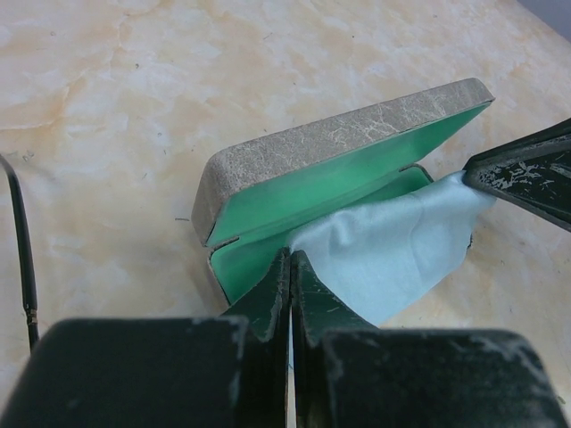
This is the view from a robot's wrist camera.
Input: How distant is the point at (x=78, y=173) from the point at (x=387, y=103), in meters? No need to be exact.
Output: 0.16
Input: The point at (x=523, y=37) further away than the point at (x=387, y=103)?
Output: yep
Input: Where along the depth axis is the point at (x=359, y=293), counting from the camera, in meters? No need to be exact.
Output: 0.18
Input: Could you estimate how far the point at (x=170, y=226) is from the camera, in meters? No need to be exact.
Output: 0.18
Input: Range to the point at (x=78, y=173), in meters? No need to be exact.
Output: 0.18
